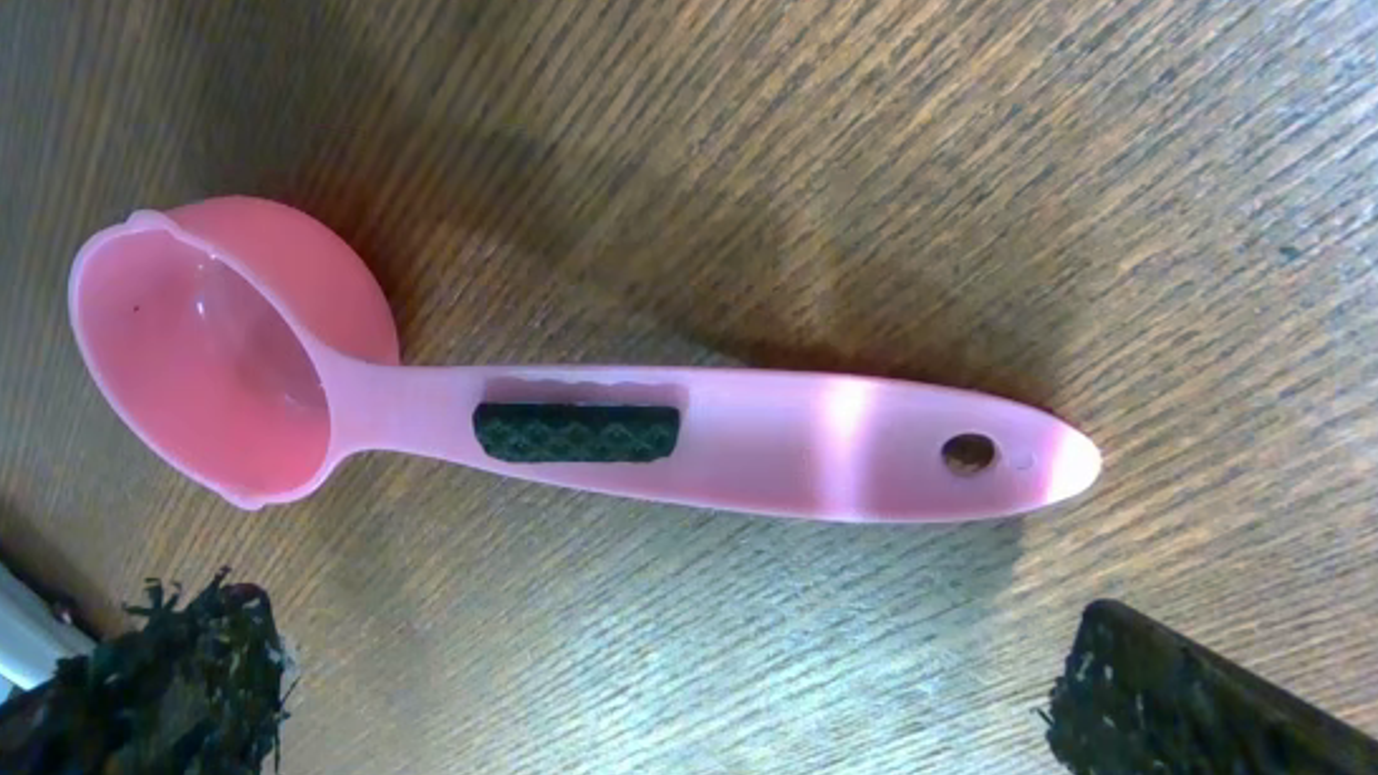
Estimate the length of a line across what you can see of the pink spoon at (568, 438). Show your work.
Actual size ~ 11.9 cm
Endpoints: (70, 304), (877, 522)
Size in the image = sqrt((877 - 70)**2 + (522 - 304)**2) = 836 px
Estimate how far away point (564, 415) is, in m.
0.103
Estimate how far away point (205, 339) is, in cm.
13.3
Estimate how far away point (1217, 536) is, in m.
0.099
